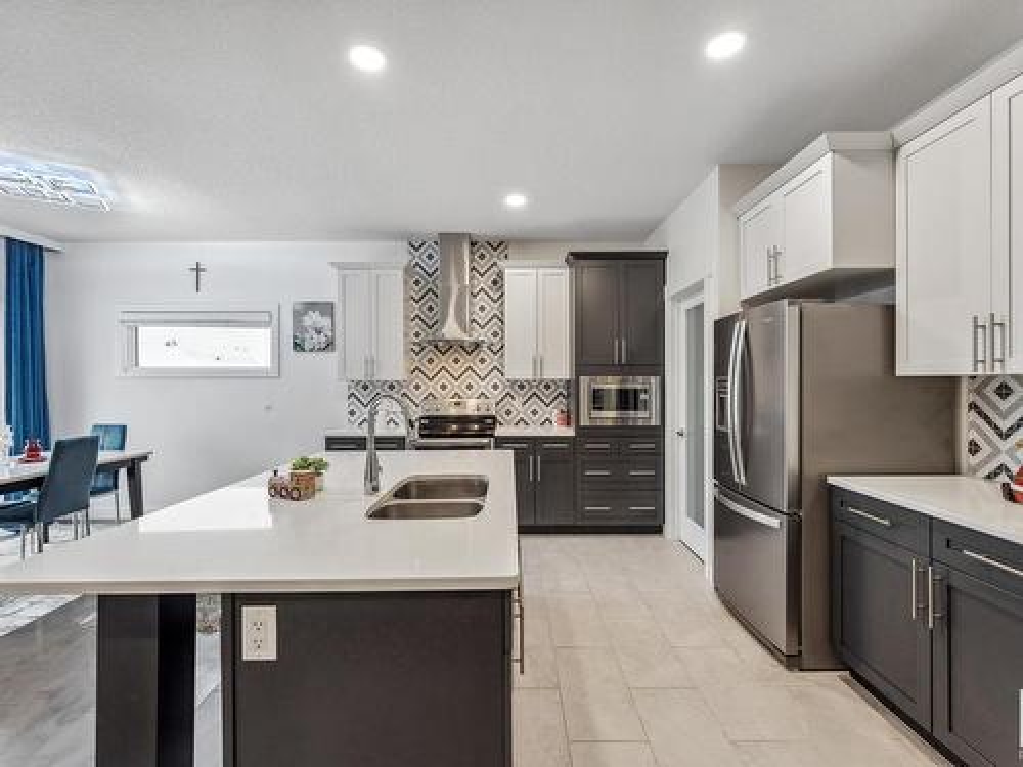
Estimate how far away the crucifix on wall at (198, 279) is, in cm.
541.8
